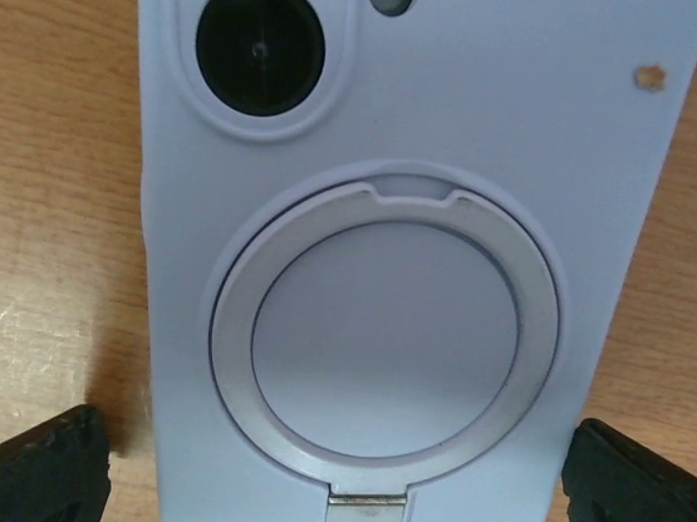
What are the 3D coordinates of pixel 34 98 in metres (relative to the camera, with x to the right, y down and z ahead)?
(-0.048, -0.025, 0.072)

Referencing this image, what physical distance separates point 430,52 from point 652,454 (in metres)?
0.071

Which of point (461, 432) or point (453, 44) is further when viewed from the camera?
point (461, 432)

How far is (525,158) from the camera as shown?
0.071m

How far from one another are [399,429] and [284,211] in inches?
1.70

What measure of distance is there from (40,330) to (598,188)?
0.096 meters

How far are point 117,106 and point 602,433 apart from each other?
97 mm

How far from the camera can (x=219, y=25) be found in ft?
0.199

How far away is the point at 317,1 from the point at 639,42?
0.043m

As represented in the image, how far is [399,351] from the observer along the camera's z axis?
7.9cm

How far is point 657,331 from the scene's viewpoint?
98 mm

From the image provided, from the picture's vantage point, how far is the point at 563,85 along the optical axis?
2.66 inches

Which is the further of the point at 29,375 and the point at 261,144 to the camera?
the point at 29,375

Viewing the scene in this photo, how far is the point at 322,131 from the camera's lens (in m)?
0.067

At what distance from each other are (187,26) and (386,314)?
4.9cm

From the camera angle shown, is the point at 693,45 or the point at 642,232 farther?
the point at 642,232

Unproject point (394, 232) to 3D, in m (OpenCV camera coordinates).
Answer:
(0.007, -0.004, 0.072)

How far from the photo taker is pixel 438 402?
3.29 inches

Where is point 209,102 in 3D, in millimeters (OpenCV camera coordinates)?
(-18, -21, 64)

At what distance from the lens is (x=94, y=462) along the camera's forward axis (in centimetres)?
8.6

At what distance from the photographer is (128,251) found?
3.24 inches
